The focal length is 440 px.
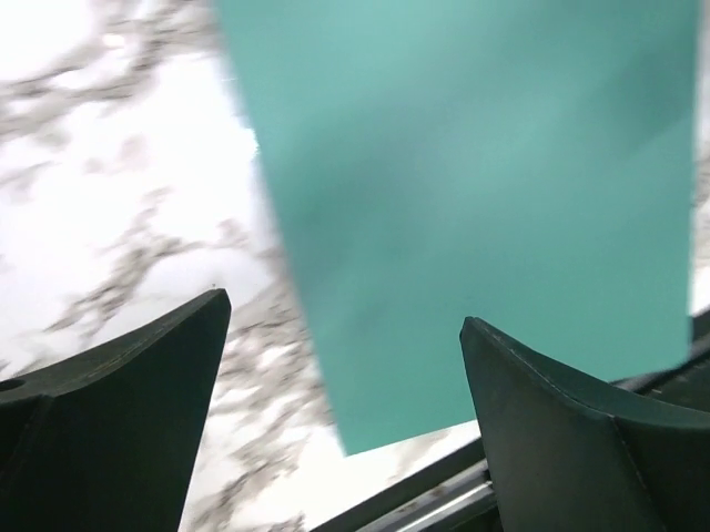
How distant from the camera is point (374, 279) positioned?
10.25 inches

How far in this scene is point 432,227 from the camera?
0.823 feet

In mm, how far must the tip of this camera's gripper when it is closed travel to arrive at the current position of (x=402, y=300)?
121

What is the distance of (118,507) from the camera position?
85 millimetres

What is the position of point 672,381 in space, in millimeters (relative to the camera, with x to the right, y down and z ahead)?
(216, 76, 294)

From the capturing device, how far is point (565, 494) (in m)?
0.08

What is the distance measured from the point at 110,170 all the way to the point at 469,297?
0.714 feet

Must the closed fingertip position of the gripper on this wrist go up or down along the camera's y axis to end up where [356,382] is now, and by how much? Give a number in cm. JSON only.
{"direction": "down", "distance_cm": 5.4}

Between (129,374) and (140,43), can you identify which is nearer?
(129,374)

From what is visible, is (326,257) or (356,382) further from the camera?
(356,382)

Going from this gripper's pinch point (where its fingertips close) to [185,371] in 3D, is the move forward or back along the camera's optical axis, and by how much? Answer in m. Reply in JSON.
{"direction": "back", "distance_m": 0.031}

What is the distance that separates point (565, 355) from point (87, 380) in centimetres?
27.7

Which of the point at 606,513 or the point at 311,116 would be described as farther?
the point at 311,116

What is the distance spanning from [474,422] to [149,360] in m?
0.25

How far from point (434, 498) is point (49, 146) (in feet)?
1.12

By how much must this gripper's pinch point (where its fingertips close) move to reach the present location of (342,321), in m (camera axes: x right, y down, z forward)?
(-0.003, 0.013, 0.120)

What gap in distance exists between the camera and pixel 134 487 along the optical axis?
9.2 cm

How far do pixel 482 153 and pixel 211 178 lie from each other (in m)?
0.15

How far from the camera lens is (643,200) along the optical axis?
0.25m

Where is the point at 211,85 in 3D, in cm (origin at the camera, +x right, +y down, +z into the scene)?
(-7.6, -9.6, 22.2)

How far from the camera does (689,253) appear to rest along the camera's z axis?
0.857 ft

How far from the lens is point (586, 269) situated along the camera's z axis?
263mm

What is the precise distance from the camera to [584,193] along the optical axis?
0.25m

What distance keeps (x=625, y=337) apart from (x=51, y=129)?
35.9cm

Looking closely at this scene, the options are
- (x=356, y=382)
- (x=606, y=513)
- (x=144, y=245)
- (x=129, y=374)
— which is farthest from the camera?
(x=356, y=382)

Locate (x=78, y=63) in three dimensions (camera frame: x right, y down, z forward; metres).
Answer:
(-0.141, -0.105, 0.216)

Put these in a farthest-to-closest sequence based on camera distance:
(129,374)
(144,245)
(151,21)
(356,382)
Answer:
(356,382) > (144,245) > (151,21) > (129,374)
